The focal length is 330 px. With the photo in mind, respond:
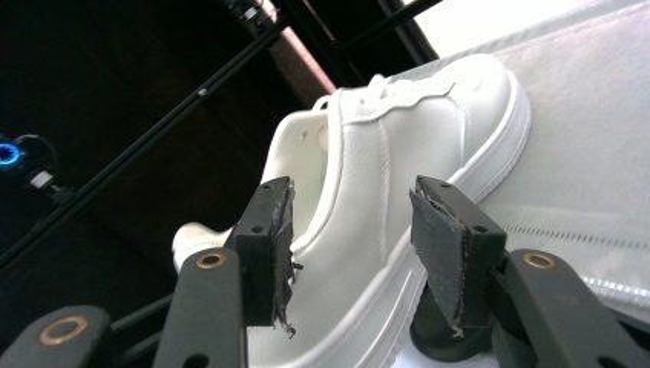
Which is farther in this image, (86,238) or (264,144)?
(264,144)

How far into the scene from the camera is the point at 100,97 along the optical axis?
1023 mm

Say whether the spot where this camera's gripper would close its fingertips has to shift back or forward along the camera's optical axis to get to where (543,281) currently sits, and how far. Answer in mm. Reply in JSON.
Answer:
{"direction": "back", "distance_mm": 50}

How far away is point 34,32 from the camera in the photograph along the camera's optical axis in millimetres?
932

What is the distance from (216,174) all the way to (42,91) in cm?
55.1

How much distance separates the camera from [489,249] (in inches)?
2.91

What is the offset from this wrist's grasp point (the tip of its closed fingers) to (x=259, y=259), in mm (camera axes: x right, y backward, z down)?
(-23, 37, 11)

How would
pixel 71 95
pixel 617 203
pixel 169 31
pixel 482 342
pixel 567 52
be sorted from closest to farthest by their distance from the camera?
pixel 617 203
pixel 567 52
pixel 482 342
pixel 71 95
pixel 169 31

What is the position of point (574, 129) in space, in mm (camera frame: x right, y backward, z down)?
(152, -201, -33)

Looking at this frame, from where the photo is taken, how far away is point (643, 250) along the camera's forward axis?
12.9 cm

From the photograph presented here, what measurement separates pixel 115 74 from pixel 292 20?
2.188 feet

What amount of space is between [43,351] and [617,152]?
229 mm

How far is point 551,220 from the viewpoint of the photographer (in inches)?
6.48

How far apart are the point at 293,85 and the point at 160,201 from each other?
69.8 cm

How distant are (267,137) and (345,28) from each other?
1.725 feet

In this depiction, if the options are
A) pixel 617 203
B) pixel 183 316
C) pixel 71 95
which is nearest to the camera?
pixel 183 316

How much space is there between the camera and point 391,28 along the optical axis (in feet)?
3.82

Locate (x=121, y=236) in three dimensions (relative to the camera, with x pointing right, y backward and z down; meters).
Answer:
(-0.660, -1.080, 0.174)

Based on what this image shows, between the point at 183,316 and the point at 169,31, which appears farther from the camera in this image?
the point at 169,31

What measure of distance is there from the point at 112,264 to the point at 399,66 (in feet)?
4.07

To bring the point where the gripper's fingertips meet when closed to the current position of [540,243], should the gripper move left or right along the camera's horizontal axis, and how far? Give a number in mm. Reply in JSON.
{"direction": "right", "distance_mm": 95}

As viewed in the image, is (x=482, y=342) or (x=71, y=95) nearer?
(x=482, y=342)

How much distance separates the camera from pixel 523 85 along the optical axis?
0.888ft

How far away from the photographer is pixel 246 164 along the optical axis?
129.8cm

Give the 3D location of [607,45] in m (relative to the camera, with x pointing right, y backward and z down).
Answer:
(0.205, -0.239, -0.100)

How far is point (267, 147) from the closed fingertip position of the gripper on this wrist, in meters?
1.27

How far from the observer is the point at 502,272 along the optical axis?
0.07 meters
